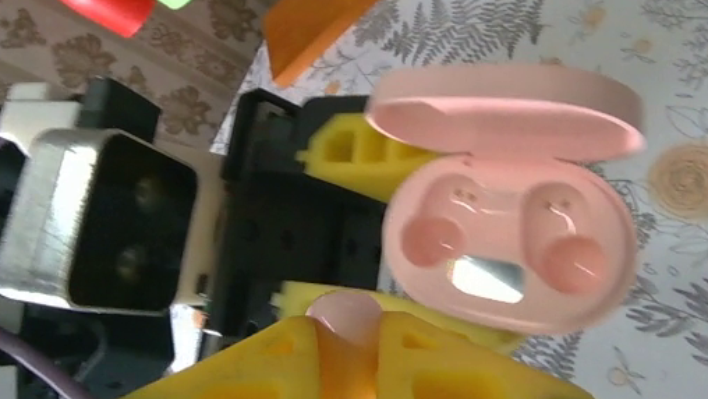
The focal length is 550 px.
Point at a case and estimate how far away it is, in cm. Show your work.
Pixel: (503, 237)
Edge pixels: (392, 198), (620, 198)
Span in the image = 620 - 392 = 228 px
True span ≈ 5.5 cm
Distance = focal length * true span / span in the image = 550 * 5.5 / 228 = 13.3 cm
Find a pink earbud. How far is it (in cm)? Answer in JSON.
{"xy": [349, 339], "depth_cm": 8.5}
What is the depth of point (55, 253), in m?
0.12
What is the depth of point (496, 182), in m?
0.13
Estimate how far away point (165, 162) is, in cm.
14.3
